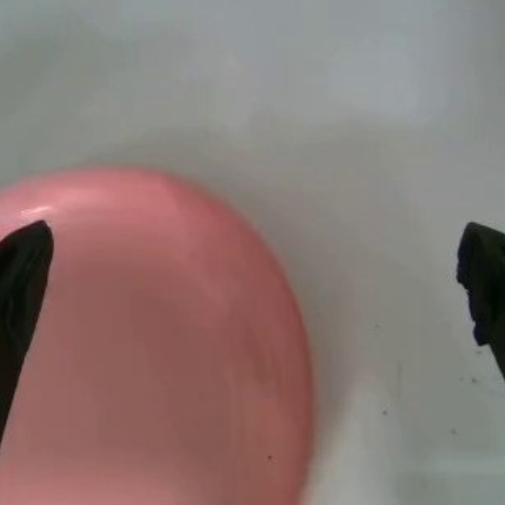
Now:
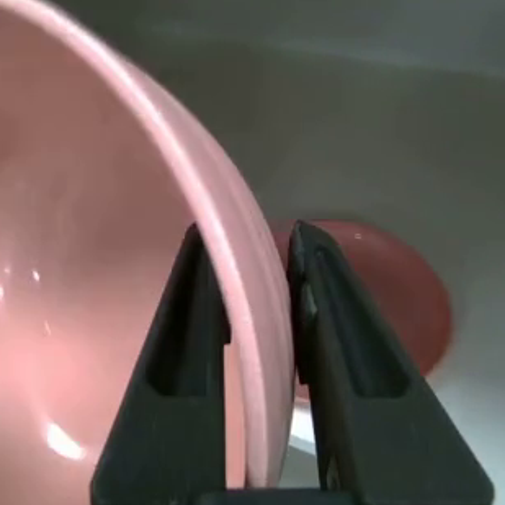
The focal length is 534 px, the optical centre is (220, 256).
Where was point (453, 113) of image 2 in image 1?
out of view
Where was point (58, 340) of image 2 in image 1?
out of view
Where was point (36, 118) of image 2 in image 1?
out of view
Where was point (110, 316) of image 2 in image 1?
out of view
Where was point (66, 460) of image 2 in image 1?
out of view
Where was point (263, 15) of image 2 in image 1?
out of view
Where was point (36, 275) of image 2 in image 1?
out of view
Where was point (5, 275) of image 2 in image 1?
out of view
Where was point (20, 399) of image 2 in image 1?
out of view
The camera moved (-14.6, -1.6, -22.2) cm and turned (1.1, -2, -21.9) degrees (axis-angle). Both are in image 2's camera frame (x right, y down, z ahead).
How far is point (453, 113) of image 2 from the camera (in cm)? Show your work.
Match in image 1: out of view, so can't triangulate
Depth ≈ 53.0 cm
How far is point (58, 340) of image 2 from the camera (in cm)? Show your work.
Match in image 1: out of view, so can't triangulate
Depth ≈ 16.4 cm
